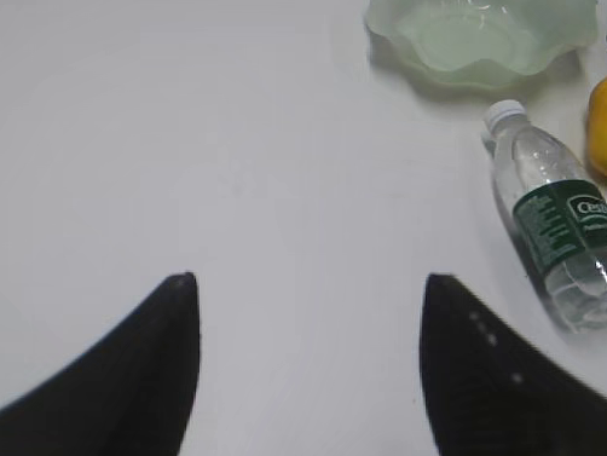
whats the distance to the bottle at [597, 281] from the gripper fingers
Options: 66.1 cm | 43.7 cm | 28.9 cm | 19.1 cm
Answer: 28.9 cm
